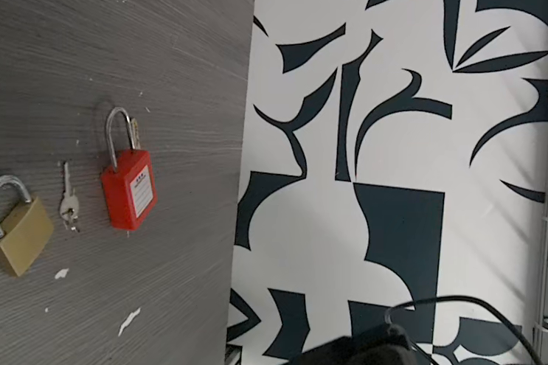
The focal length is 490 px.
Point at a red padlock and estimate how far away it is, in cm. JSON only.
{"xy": [129, 187], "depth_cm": 36.4}
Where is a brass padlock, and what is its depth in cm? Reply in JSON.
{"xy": [21, 233], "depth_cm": 27.4}
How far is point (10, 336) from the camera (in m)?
0.285
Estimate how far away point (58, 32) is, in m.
0.304
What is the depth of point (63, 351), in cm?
33.4
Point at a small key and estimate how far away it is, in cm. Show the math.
Pixel: (70, 196)
Endpoints: (68, 163), (68, 228)
Size in the image = 228 - 163 = 65 px
True size: about 4.1 cm
Depth = focal length * true size / size in the image = 490 * 4.1 / 65 = 30.9 cm
